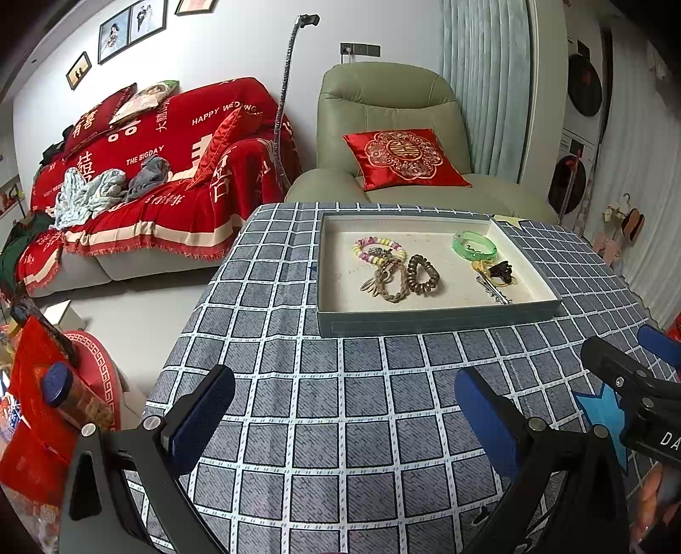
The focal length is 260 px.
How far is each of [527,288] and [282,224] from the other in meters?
0.398

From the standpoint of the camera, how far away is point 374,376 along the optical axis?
0.218 metres

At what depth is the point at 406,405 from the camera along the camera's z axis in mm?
195

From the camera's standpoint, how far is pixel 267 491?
0.464ft

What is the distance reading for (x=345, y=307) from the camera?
0.276 m

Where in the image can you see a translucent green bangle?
(475, 246)

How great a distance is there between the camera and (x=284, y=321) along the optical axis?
269 millimetres

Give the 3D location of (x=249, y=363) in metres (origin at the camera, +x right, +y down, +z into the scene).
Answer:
(-0.088, 0.067, 0.229)

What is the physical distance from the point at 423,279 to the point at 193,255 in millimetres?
914

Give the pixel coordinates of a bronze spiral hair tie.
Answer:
(422, 274)

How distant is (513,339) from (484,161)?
49.27 inches

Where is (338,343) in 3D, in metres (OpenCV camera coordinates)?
(-0.005, 0.049, 0.245)

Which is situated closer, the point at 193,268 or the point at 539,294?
the point at 539,294

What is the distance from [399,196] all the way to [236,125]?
672 mm

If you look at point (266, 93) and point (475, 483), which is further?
point (266, 93)

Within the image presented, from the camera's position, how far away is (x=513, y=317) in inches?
9.61

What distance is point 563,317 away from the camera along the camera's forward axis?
0.259 metres

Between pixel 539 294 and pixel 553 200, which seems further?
pixel 553 200

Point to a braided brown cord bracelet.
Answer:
[385,281]

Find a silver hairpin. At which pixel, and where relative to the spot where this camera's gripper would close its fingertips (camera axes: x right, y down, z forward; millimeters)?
(494,290), offset (186, -36, 156)

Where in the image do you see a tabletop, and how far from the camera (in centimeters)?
(298, 426), 18.3 centimeters

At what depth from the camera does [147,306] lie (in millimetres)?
1049

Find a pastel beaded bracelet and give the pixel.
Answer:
(378, 249)
